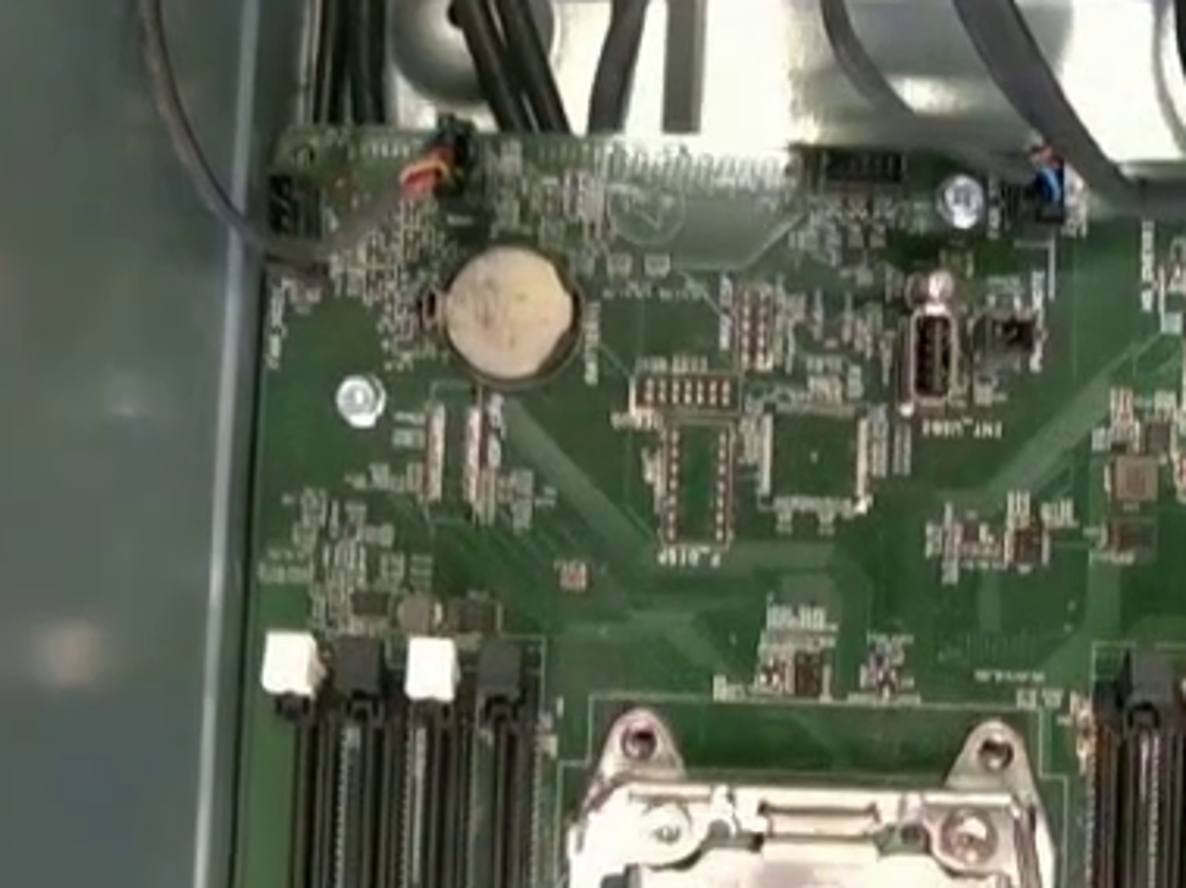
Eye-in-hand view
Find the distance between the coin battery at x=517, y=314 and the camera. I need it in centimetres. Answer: Approximately 19.2 cm.
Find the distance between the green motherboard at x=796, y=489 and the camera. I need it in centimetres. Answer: Approximately 19.8 cm.
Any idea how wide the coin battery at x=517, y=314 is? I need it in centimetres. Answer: I'd put it at 2.1 cm.
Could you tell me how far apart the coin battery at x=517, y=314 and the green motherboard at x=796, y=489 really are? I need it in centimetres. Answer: I'd say 5.1 cm.
